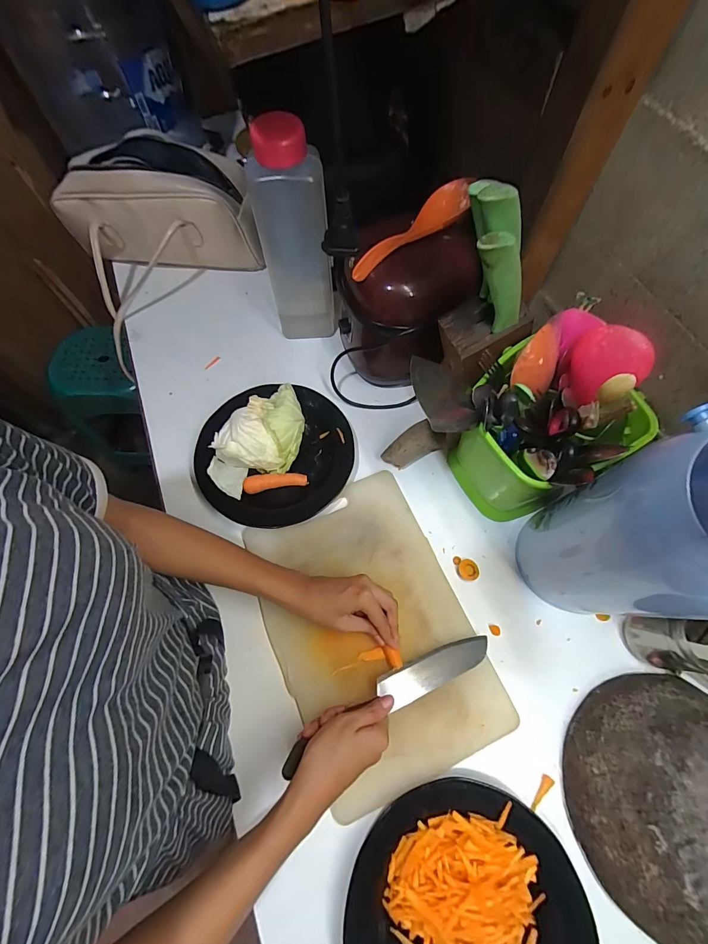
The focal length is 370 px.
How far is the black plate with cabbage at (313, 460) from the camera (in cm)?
52.6
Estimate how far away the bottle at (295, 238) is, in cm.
55.4
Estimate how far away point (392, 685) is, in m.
0.40
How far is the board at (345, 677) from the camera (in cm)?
45.9
